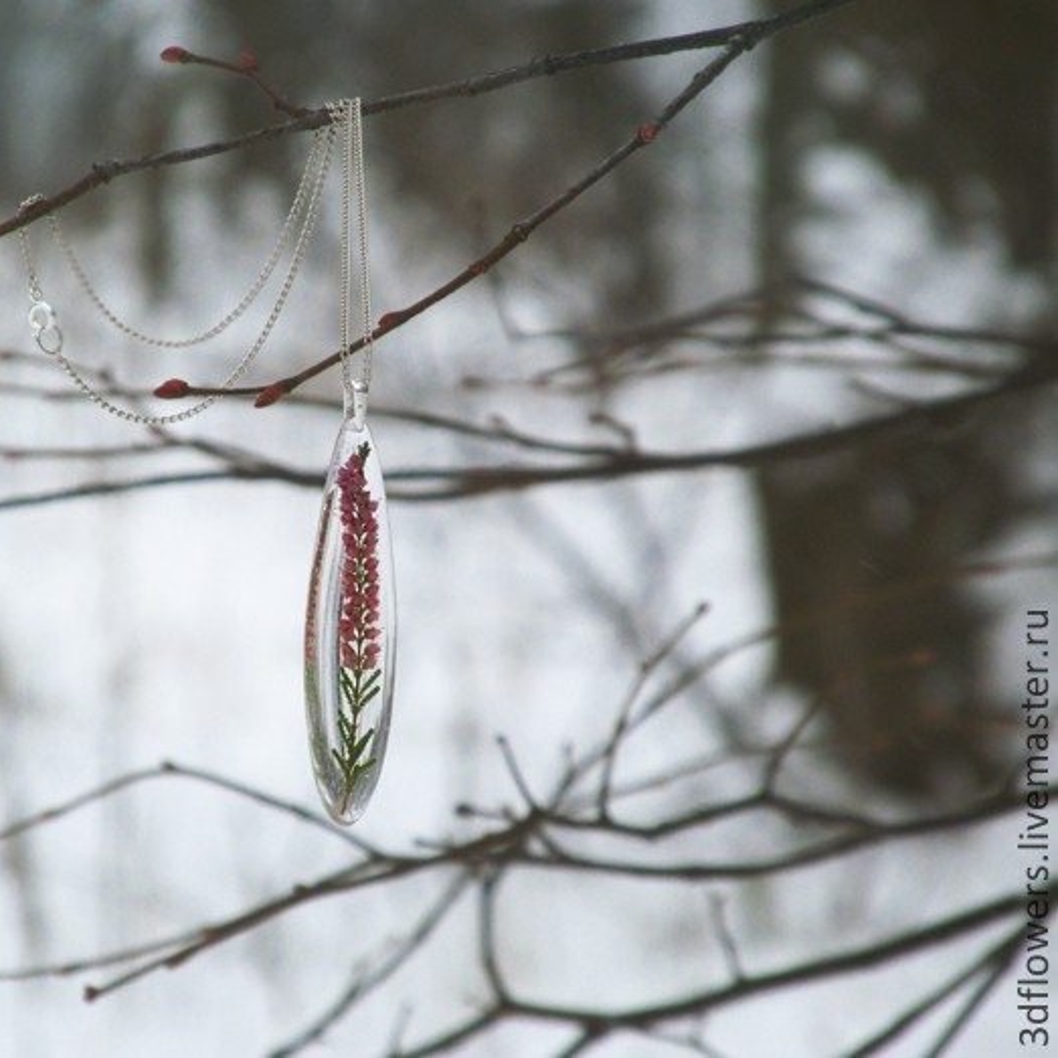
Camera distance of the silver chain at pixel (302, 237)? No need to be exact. 322 millimeters.
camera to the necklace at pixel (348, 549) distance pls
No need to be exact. 319 millimeters.
